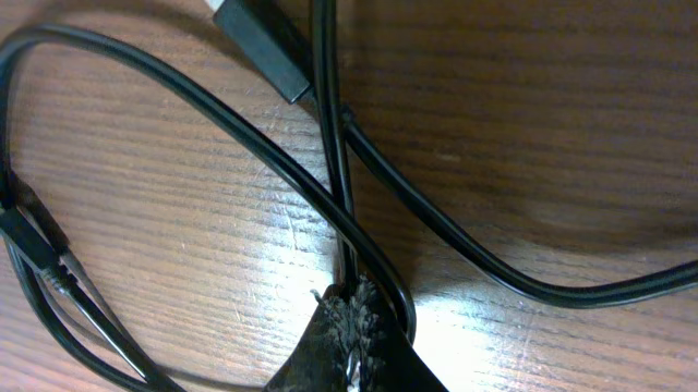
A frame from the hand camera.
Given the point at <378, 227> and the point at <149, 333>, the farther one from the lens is the point at <149, 333>.
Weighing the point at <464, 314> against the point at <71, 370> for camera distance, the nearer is the point at <464, 314>.
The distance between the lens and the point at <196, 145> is nine centimetres.
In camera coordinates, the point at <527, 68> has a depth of seven centimetres.
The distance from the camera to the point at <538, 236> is eight centimetres.
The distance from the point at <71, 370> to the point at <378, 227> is fifteen centimetres.
